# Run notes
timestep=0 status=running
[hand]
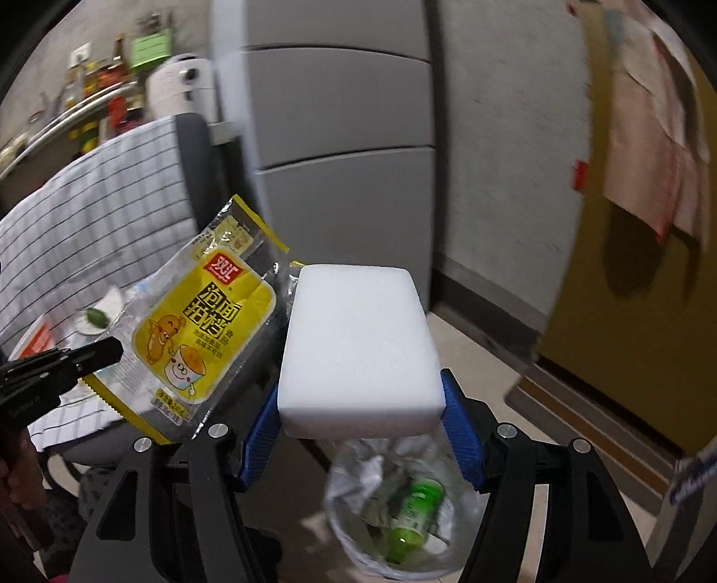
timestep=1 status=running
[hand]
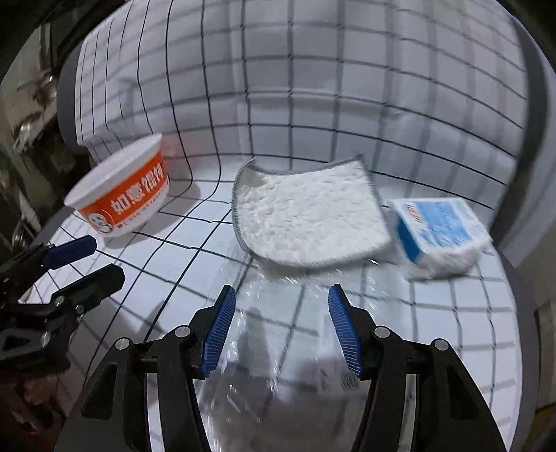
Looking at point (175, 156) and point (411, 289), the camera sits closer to point (411, 289).
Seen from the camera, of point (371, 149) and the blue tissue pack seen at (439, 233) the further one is point (371, 149).
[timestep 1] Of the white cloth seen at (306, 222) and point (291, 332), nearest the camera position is point (291, 332).
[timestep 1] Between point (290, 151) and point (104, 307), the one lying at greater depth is point (290, 151).
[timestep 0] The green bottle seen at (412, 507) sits 40.5 centimeters from the camera.
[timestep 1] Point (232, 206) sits 16.6 centimeters from the camera.
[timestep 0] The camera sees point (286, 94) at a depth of 43.5 centimeters.
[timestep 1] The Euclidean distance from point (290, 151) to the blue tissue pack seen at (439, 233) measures 17.7 centimeters.
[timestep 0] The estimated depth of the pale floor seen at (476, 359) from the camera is 82.8 centimeters.
